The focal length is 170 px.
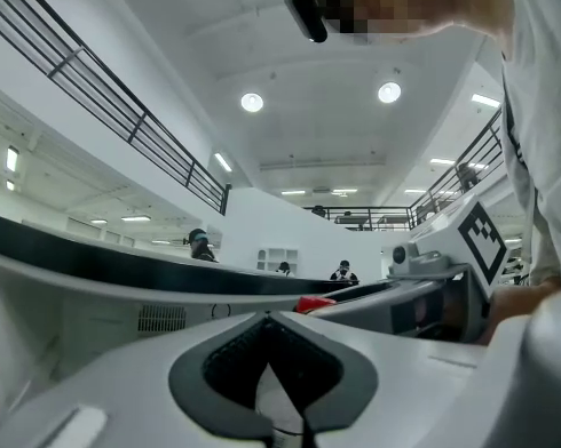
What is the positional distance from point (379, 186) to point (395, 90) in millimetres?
5385

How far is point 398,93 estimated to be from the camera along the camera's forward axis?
2.853 meters

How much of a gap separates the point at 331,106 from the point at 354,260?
4.290m

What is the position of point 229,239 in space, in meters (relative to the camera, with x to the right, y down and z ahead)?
(-1.380, 0.420, 4.510)

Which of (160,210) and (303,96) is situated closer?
(160,210)

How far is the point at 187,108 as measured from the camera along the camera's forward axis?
3.415 meters

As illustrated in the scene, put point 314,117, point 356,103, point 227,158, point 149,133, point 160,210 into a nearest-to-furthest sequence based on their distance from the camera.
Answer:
point 149,133 < point 160,210 < point 356,103 < point 314,117 < point 227,158

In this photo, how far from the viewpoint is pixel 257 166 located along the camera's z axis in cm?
706.9

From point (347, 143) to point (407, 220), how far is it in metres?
3.488

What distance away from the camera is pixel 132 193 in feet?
9.093

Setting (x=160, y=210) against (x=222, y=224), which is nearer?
(x=160, y=210)

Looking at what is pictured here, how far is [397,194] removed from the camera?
766.8 cm

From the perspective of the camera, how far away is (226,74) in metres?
3.533

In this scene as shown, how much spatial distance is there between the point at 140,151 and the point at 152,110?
99.8cm

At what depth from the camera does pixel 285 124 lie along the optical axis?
5094mm

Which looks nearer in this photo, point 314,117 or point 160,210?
point 160,210

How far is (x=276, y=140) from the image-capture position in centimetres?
573.7

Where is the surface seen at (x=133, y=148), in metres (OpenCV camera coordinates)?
(-2.227, -1.191, 1.976)

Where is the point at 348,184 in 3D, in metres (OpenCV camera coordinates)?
(3.198, -1.848, 7.740)

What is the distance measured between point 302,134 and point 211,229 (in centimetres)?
426.9

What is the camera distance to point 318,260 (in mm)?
4002

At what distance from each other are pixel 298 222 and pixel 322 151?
3.352 m

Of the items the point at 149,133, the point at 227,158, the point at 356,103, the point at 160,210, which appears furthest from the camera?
the point at 227,158
